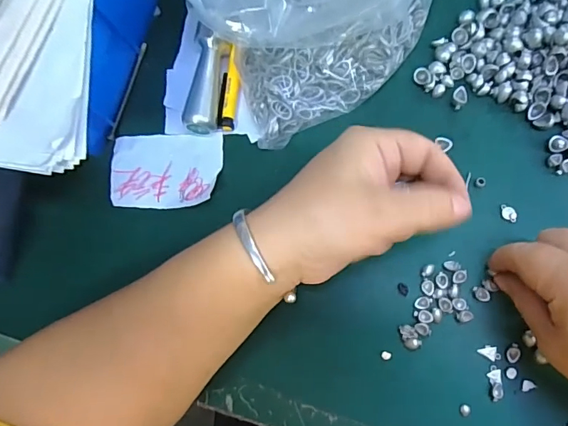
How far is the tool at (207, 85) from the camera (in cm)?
29.3
